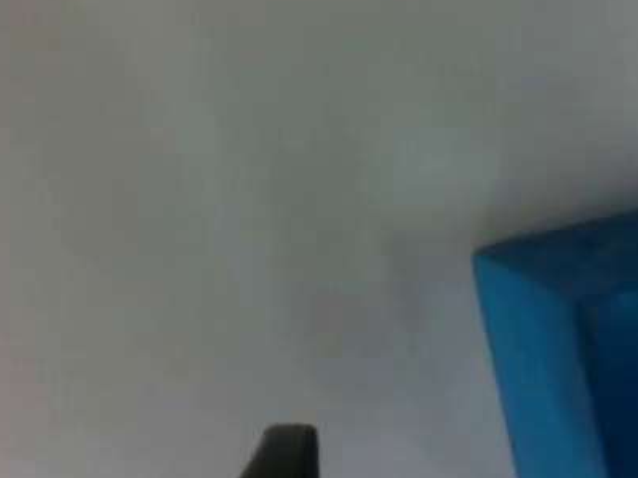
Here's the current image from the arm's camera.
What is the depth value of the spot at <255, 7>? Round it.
17 cm or so.
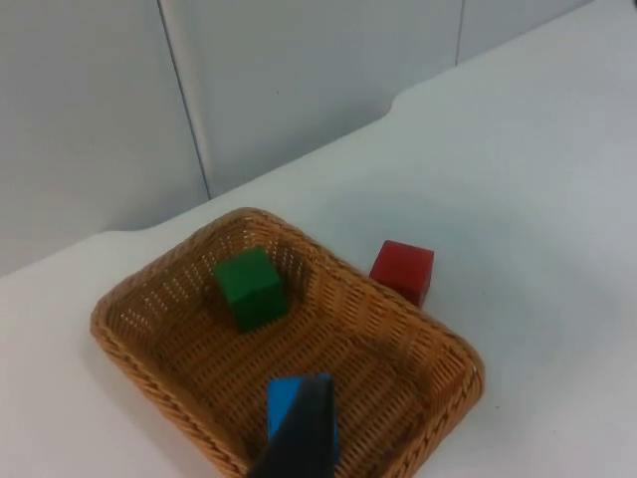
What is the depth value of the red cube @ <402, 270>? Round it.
55 cm or so.
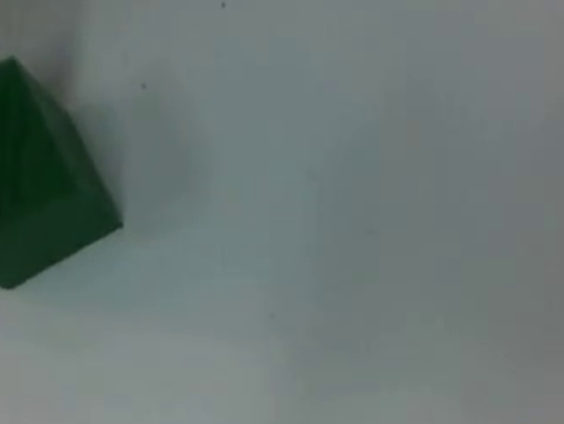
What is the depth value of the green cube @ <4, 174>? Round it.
33 cm or so.
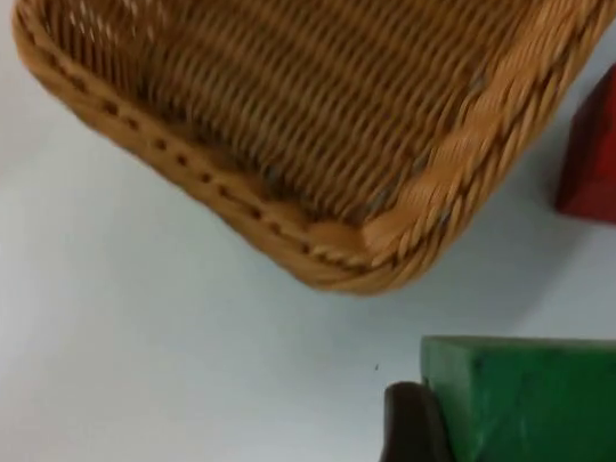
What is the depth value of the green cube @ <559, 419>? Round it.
8 cm or so.
